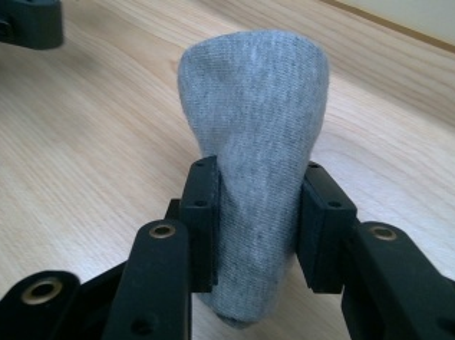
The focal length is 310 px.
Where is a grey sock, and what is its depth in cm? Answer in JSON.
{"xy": [251, 75], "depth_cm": 7.8}
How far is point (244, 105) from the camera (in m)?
0.08
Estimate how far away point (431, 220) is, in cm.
11.9
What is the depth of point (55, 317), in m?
0.05
